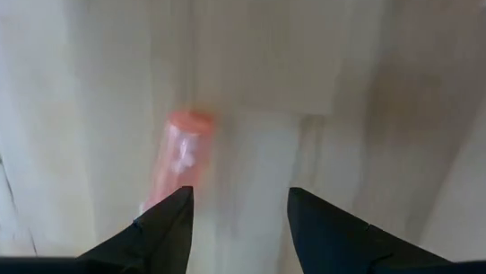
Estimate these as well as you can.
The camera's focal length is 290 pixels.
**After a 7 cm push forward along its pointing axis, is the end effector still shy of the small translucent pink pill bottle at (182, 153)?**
No

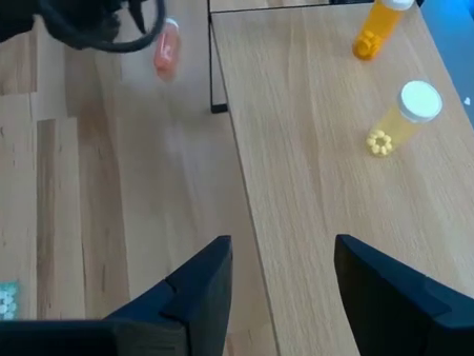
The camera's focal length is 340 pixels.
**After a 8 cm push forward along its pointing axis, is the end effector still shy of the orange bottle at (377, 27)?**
Yes

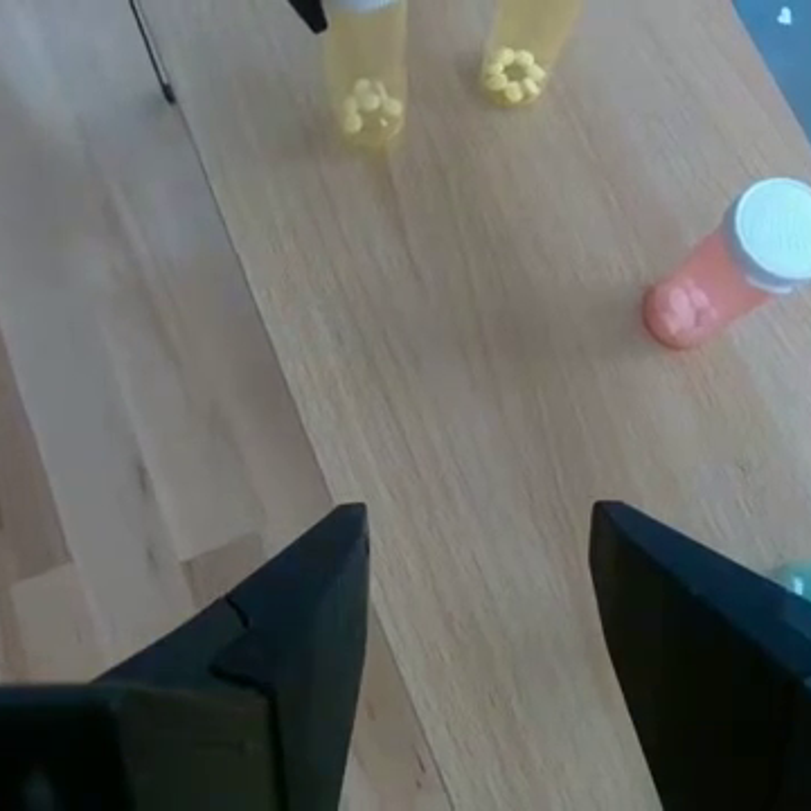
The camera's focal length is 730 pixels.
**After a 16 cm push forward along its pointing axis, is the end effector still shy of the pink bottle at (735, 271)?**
No

